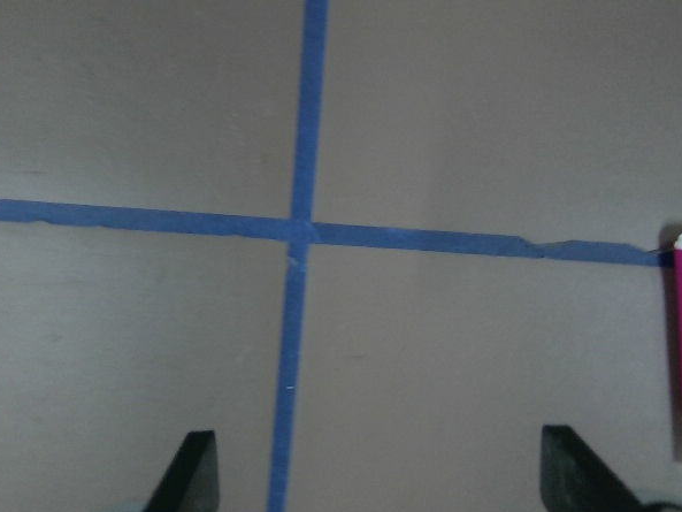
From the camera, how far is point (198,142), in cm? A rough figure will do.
23 cm
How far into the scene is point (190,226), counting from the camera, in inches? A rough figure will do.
10 in
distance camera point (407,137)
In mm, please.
237 mm
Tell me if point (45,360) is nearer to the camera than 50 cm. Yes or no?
yes
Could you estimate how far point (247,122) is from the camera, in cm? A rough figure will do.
23 cm
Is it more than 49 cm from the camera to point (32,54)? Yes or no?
no
